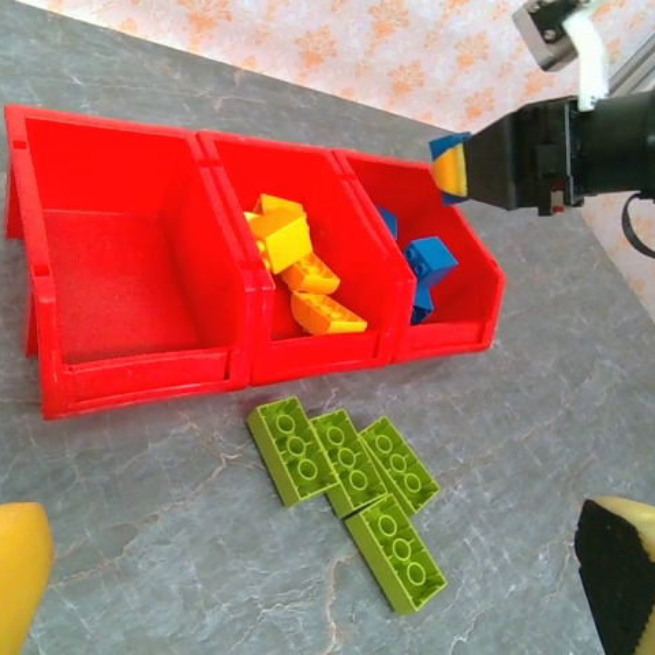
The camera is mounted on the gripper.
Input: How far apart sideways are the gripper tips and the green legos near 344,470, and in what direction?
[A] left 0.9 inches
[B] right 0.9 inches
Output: B
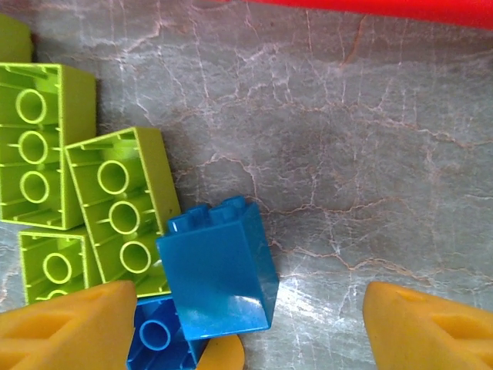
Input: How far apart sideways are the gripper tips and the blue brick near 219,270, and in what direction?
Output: left 0.4 inches
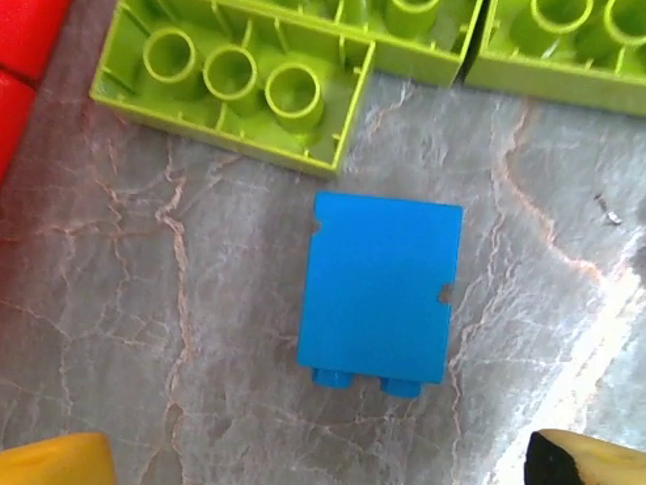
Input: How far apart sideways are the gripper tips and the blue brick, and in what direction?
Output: right 0.6 inches
